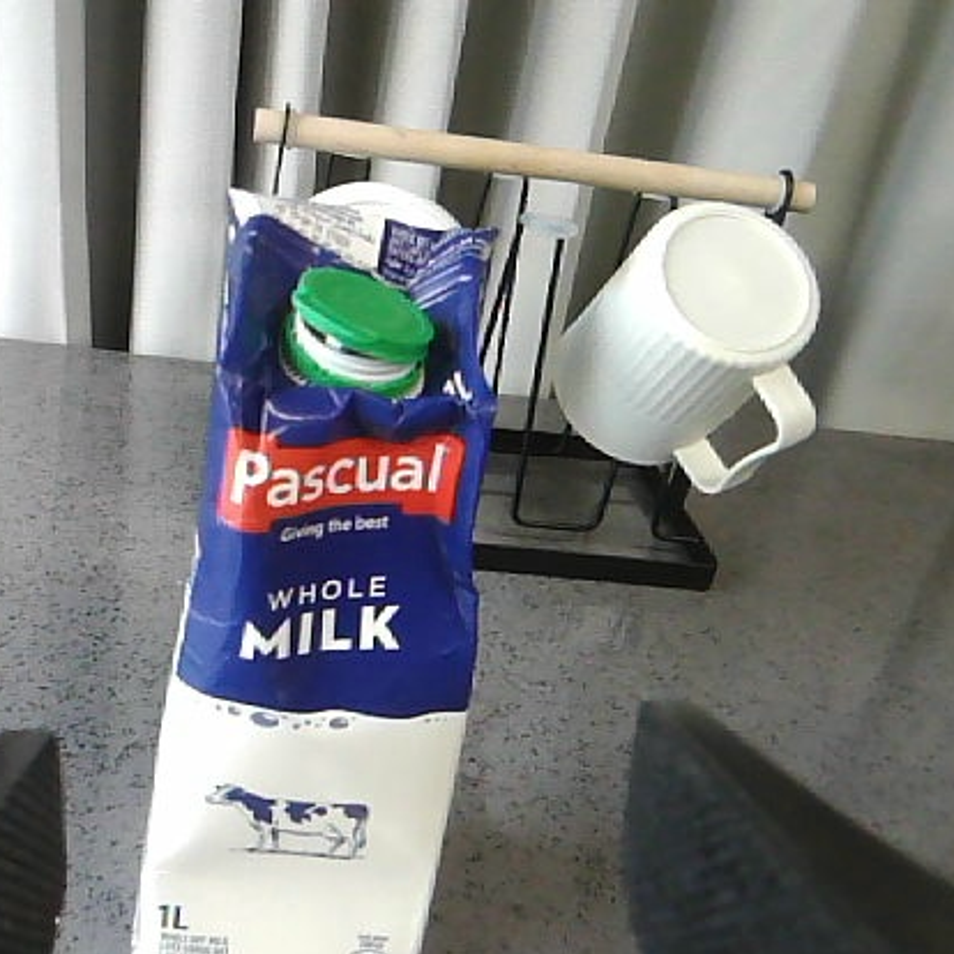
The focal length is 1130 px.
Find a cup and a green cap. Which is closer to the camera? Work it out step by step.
Cup: at (692, 332), depth ~ 43.3 cm
Green cap: at (344, 305), depth ~ 22.8 cm
Comparison: 22.8 < 43.3
Closer to the camera: green cap
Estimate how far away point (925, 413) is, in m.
0.72
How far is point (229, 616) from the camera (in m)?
0.23
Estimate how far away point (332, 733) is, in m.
0.25
